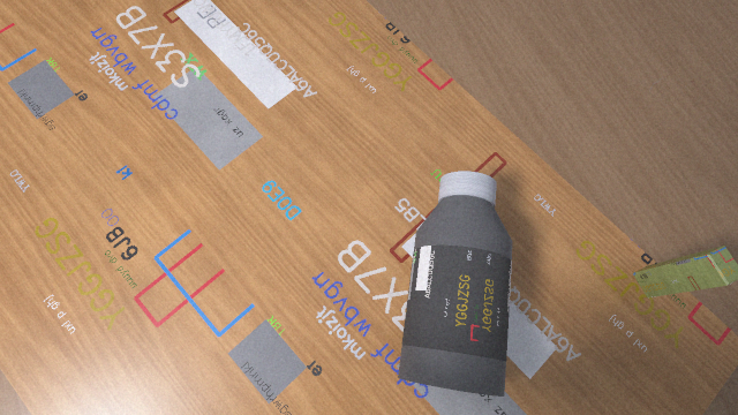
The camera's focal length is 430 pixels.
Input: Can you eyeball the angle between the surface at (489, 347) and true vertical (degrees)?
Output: 64°.
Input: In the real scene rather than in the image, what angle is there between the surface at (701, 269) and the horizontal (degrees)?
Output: 90°.
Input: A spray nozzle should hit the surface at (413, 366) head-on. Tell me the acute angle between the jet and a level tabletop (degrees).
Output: 33°.
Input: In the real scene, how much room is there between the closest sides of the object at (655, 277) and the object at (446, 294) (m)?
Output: 0.081 metres.
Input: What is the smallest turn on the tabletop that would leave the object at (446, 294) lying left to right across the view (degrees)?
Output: 81°.
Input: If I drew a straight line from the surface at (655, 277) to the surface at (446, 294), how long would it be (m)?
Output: 0.127 metres.
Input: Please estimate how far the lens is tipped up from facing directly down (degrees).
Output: 18°.
